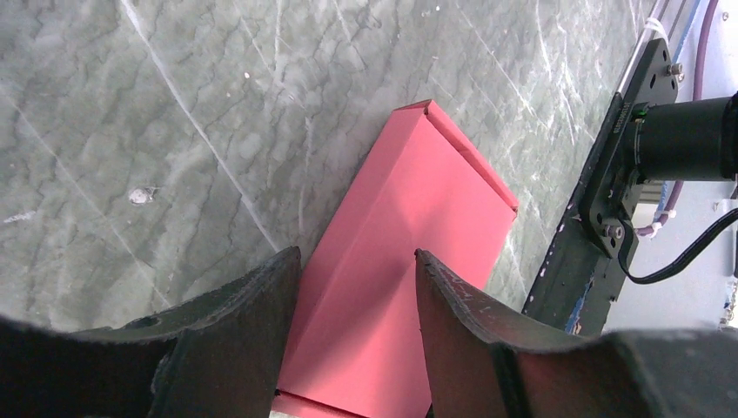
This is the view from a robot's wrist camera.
The surface at (x=332, y=213) has a depth from the camera of 16.2 cm.
Measured from the camera, the farther of the surface at (x=349, y=401) and the surface at (x=557, y=300) is the surface at (x=557, y=300).
In camera coordinates, the surface at (x=229, y=29) has a depth of 13.2 cm.
The surface at (x=517, y=306) lies at roughly 25.0 cm from the camera.
